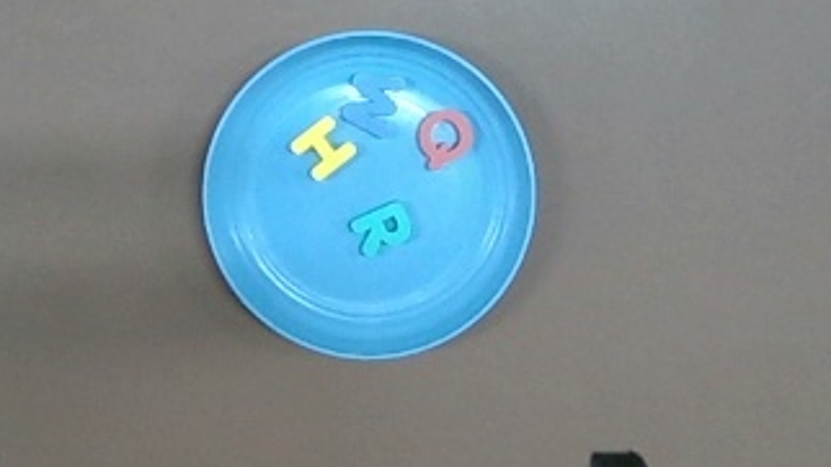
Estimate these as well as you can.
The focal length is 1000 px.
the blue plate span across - 8 inches.
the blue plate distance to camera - 24 inches.
